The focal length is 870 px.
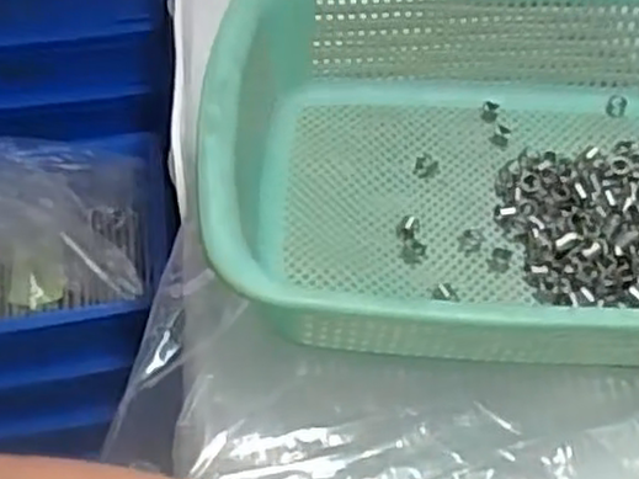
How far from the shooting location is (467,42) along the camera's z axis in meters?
0.487

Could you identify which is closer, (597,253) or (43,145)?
(597,253)

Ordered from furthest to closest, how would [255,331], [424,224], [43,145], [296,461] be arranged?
[43,145] > [424,224] > [255,331] > [296,461]

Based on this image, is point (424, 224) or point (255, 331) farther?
point (424, 224)

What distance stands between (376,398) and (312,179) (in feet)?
0.423

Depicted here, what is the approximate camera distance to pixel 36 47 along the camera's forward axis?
115.9 centimetres

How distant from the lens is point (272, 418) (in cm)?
36.8

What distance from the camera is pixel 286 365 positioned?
0.390m

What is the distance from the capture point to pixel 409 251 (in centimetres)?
43.8

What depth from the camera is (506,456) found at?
1.165 feet

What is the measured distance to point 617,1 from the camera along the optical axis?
46.9 cm

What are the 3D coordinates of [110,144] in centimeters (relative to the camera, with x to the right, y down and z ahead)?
(-28.2, -12.8, 116.8)

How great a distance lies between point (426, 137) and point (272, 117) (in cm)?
9.4

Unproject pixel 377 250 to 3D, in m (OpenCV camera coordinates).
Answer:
(0.029, 0.005, 0.439)

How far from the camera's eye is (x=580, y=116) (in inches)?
19.66

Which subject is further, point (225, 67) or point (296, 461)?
point (225, 67)

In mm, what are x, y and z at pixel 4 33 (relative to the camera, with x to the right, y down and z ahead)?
(-416, -272, 1137)

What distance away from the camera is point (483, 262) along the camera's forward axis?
43.5 cm

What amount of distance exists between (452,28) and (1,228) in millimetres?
740

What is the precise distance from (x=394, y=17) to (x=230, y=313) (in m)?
0.187

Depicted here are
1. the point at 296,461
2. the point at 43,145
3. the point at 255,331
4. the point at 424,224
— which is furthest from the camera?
the point at 43,145

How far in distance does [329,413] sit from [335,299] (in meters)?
0.068

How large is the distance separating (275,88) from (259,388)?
15.8cm
